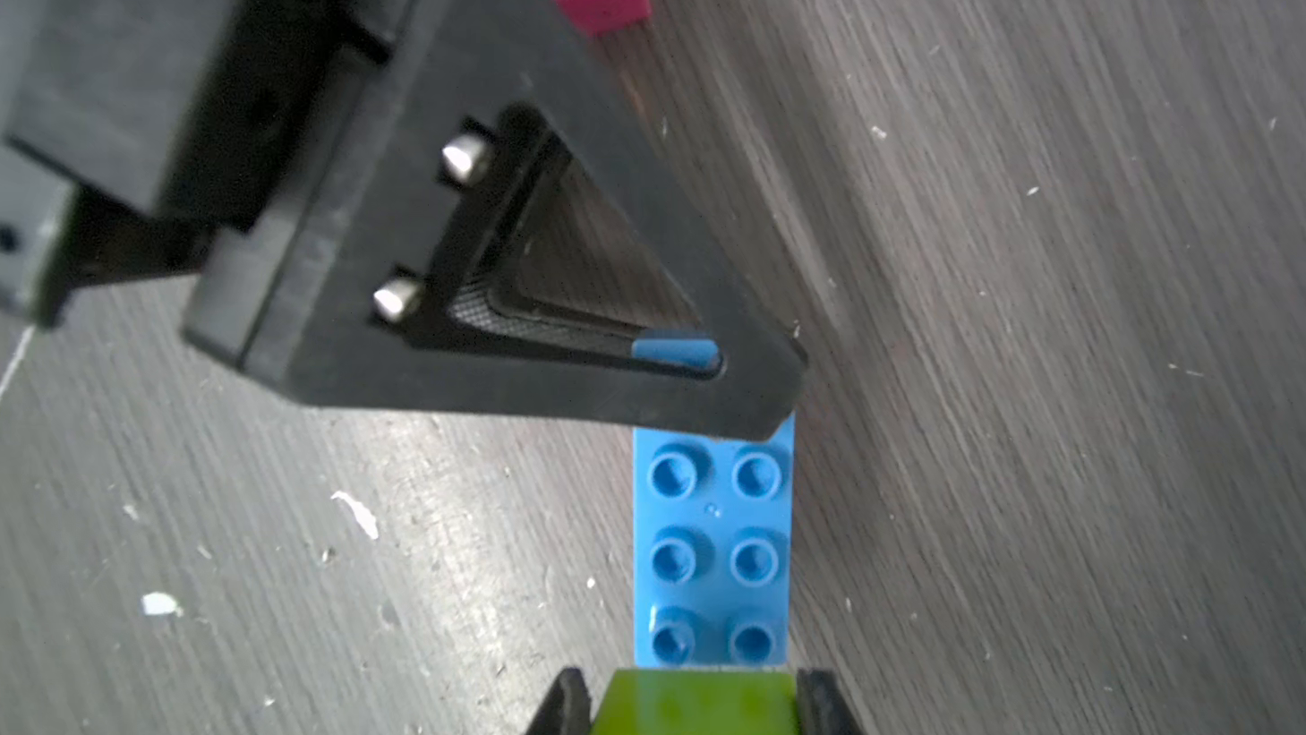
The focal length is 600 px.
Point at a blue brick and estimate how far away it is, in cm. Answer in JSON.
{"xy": [712, 517], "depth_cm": 12.1}
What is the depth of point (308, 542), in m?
0.163
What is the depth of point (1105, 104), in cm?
15.5
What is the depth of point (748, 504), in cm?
11.9
